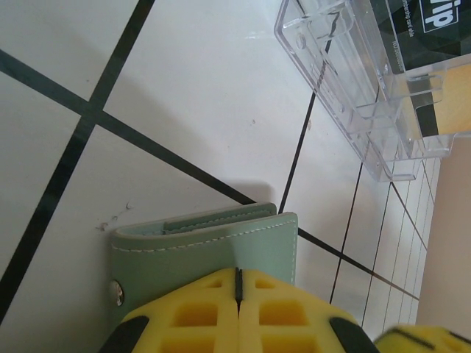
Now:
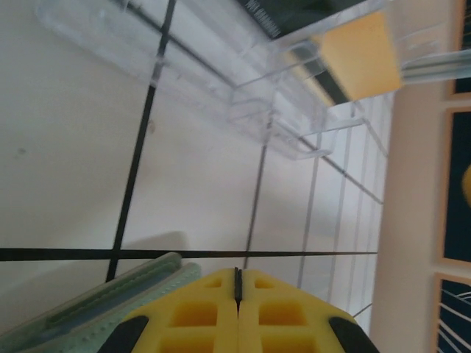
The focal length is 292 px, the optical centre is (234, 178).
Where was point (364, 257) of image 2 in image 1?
[410, 300]
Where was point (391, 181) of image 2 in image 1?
[436, 229]
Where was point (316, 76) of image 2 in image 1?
[419, 108]
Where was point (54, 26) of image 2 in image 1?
[283, 40]
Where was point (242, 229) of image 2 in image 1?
[342, 228]
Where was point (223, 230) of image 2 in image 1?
[332, 224]
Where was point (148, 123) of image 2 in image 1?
[310, 121]
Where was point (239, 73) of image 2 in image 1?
[357, 97]
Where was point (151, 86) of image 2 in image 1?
[313, 92]
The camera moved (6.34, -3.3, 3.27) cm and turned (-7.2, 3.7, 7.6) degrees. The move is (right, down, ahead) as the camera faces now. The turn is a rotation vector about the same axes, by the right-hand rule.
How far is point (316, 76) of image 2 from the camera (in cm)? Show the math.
Same point in image 1: (419, 108)
Lens distortion: small
Without the rotation = (419, 108) rotated by (7.2, -3.7, -7.6) degrees = (388, 48)
Shift in x = 388 - 316 = 72 px
Pixels from centre = 388 - 234 = 154 px
Depth = (focal length · move right - pixels from centre · move ahead) / shift = (292 · 6.34 - 154 · 3.27) / 72 = (1851.28 - 503.58) / 72 = 1347.7 / 72 = 18.7 cm
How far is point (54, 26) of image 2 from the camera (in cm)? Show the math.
Same point in image 1: (283, 40)
Lens distortion: small
Without the rotation = (283, 40) rotated by (7.2, -3.7, -7.6) degrees = (244, -11)
Shift in x = 244 - 54 = 190 px
Pixels from centre = 244 - 234 = 10 px
Depth = (focal length · move right - pixels from centre · move ahead) / shift = (292 · 6.34 - 10 · 3.27) / 190 = (1851.28 - 32.7) / 190 = 1818.58 / 190 = 9.6 cm
